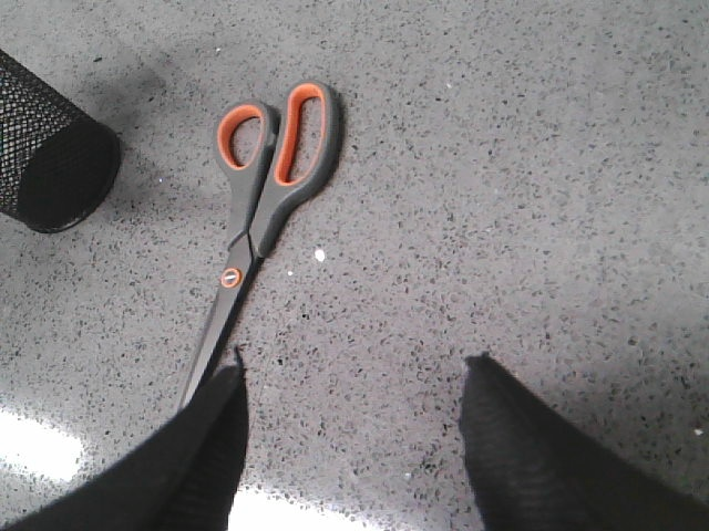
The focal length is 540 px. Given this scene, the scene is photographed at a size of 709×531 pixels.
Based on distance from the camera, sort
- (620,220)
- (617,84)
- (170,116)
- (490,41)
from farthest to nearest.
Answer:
(170,116) → (490,41) → (617,84) → (620,220)

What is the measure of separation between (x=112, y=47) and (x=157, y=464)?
39.8cm

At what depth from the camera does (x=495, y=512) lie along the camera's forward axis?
97mm

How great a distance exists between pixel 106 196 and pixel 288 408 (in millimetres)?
188

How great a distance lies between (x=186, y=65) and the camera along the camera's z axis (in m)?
0.362

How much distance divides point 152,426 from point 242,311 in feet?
0.229

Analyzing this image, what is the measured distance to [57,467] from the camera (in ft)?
0.911

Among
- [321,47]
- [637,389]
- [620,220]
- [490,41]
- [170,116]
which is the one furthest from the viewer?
[170,116]

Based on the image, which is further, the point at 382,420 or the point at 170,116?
the point at 170,116

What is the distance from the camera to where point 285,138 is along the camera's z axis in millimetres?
295

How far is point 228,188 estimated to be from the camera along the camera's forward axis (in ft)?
1.013

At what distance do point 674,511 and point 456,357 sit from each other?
168 mm

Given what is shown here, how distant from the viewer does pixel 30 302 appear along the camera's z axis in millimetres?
328

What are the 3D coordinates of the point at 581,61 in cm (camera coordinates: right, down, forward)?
(10.7, -9.3, 26.3)

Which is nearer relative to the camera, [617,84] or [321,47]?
[617,84]

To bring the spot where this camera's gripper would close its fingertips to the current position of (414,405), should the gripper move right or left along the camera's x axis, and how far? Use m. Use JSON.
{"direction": "right", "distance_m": 0.023}

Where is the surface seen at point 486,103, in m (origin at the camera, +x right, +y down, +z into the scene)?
(0.064, -0.075, 0.272)

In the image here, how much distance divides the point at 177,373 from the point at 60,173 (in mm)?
147

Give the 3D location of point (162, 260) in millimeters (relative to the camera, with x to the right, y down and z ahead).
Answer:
(-110, 4, 305)

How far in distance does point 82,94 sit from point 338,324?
0.893ft

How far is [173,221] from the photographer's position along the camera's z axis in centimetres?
31.3

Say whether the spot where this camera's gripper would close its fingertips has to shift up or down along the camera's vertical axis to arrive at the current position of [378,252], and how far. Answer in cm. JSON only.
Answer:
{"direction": "up", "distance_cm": 3.2}

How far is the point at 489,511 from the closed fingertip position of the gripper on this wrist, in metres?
0.033

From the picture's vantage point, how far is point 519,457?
0.084 metres

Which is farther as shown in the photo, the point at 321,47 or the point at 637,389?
the point at 321,47

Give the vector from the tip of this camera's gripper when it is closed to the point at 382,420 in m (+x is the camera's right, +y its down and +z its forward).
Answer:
(0.010, 0.039, 0.113)

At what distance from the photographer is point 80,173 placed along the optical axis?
0.331 m
